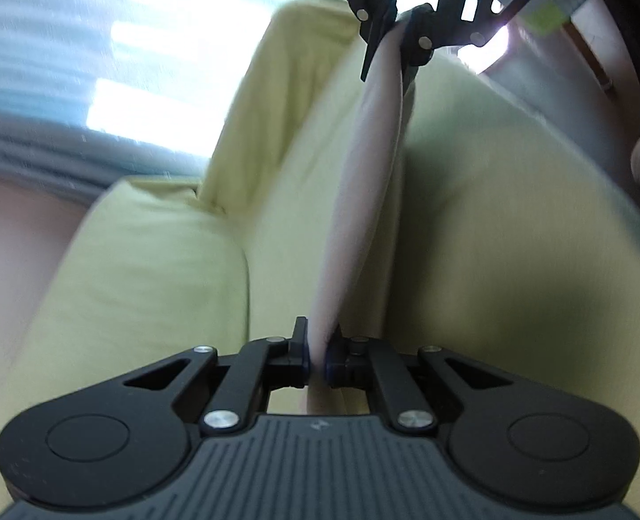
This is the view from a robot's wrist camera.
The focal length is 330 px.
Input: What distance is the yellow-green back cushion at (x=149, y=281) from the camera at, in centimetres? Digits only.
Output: 57.9
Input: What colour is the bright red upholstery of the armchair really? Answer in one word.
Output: Yellow-green
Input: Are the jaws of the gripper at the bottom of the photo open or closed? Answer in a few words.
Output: Closed on pale fabric
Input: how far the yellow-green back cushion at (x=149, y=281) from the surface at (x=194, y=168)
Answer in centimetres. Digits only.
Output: 44.3
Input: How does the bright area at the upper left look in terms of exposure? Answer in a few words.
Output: Overexposed and washed out
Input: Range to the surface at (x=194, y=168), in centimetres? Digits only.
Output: 89.8
